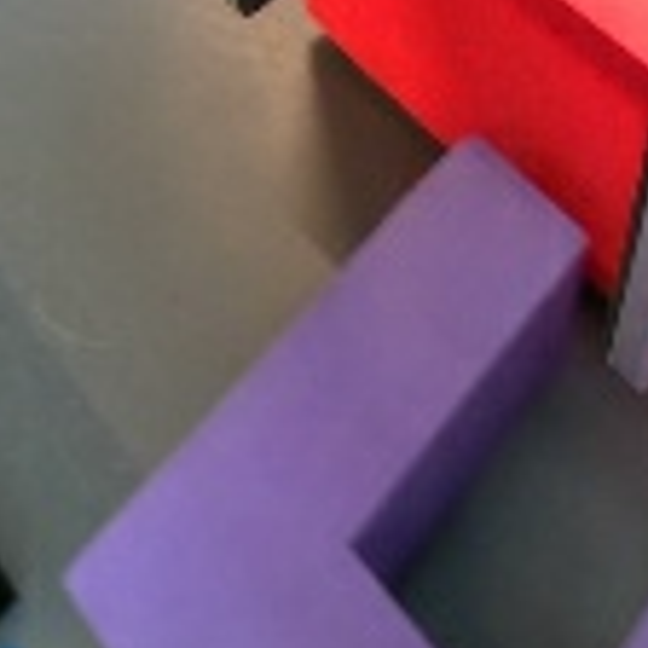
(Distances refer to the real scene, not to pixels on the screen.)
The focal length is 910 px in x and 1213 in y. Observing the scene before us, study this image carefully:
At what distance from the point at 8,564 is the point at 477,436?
0.093 m

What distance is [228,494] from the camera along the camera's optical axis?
150 mm

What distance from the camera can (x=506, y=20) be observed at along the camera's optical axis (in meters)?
0.176

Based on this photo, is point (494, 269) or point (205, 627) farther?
point (494, 269)

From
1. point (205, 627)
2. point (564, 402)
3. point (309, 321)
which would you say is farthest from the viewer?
point (564, 402)

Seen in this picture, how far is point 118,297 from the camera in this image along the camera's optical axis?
0.674 feet

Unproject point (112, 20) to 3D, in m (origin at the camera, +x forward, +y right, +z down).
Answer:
(0.244, -0.056, -0.061)

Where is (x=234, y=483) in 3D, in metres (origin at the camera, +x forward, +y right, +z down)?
(0.151, -0.015, 0.020)

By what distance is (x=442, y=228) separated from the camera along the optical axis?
0.170 meters

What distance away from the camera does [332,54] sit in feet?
0.767

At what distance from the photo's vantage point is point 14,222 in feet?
0.711

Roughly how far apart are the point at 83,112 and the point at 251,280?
6.0cm

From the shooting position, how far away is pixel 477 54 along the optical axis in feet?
0.617

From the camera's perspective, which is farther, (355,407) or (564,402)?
(564,402)

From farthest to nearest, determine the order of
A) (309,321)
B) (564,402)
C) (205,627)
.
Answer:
(564,402)
(309,321)
(205,627)

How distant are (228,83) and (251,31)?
1.5cm

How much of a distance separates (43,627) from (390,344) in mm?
77

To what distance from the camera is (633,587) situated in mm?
169

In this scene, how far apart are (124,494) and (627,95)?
0.373 ft

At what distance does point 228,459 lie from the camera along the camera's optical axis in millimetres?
153

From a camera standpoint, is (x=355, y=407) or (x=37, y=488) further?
(x=37, y=488)

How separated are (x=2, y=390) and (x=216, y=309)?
0.153 feet

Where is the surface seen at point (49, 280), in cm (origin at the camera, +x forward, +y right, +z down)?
(20.9, -6.2, -0.7)
